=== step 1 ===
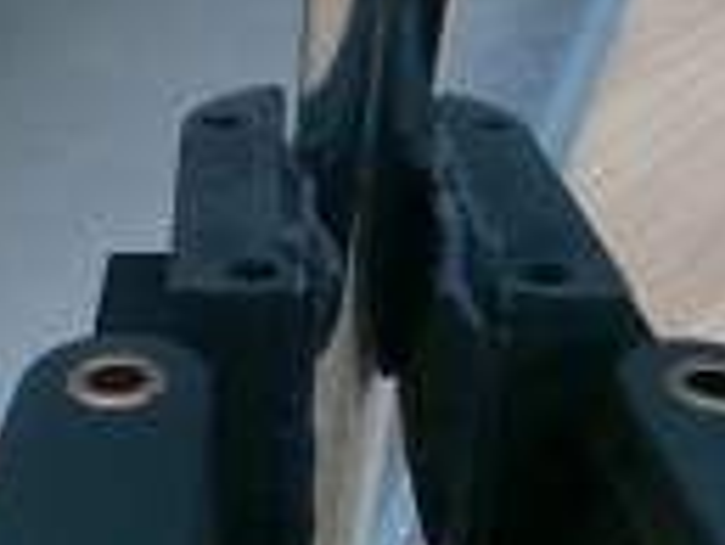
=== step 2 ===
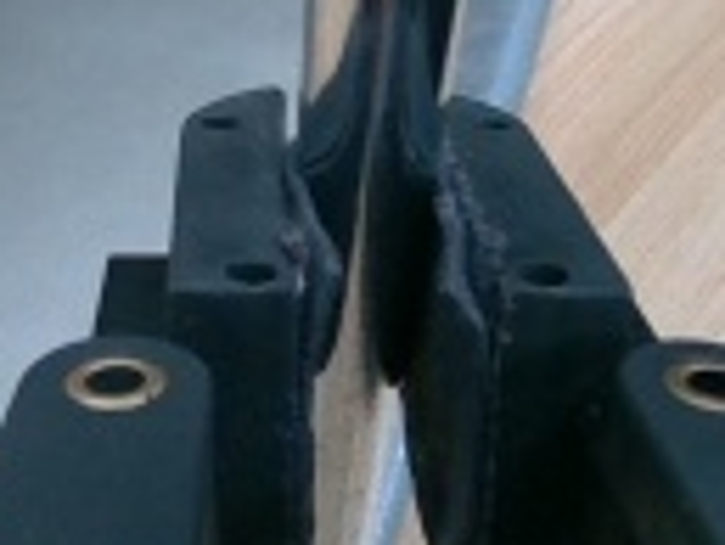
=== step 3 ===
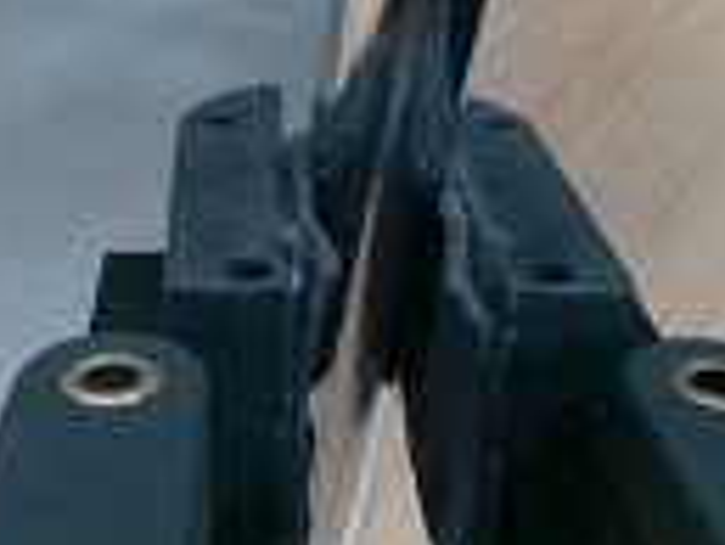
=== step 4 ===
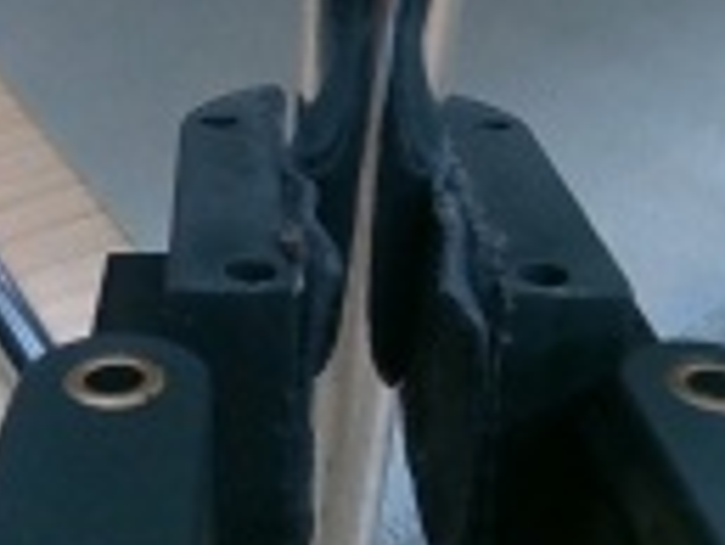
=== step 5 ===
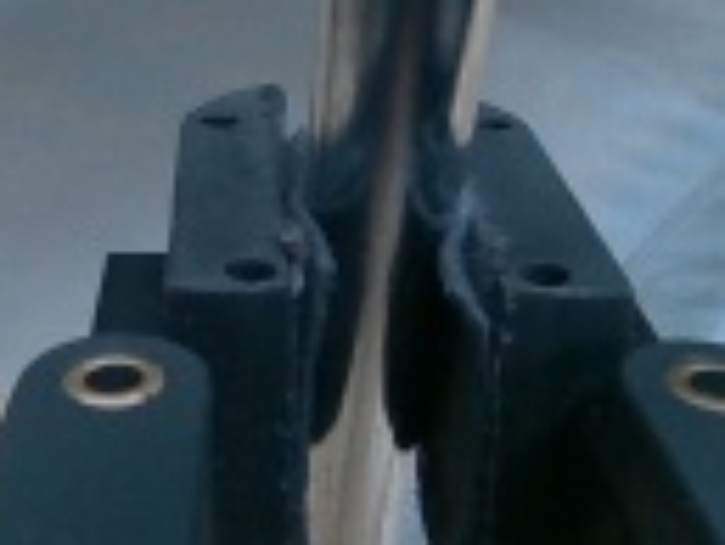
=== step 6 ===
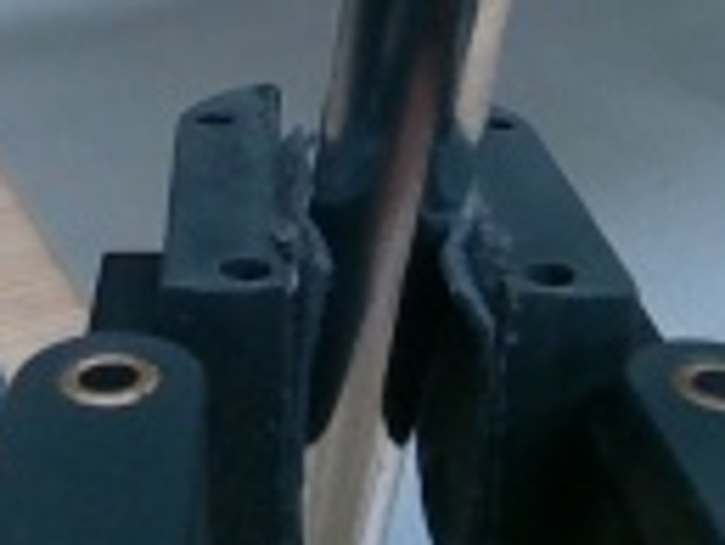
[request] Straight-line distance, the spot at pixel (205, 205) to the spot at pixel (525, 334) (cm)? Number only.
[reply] 2.5
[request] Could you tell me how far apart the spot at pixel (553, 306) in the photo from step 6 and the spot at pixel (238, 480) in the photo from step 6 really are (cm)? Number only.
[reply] 2.4
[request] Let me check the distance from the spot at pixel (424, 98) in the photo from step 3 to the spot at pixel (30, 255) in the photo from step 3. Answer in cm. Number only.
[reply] 15.7
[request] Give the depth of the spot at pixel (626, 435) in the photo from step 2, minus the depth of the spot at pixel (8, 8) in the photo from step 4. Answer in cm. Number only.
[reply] -19.9
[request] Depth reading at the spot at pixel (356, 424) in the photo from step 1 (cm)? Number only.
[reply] 10.4
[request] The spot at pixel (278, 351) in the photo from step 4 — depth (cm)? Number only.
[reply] 8.1
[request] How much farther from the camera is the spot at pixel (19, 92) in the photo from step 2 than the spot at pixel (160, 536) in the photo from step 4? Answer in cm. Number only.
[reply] 19.8
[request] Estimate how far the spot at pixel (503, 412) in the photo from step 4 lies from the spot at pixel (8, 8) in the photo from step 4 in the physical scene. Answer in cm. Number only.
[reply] 22.5
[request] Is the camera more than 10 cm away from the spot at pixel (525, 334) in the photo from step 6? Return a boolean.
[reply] false
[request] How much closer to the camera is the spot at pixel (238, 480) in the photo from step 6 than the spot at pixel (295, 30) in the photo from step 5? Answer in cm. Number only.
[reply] 22.2
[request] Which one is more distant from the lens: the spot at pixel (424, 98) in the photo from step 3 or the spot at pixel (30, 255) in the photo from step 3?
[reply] spot at pixel (30, 255) in the photo from step 3
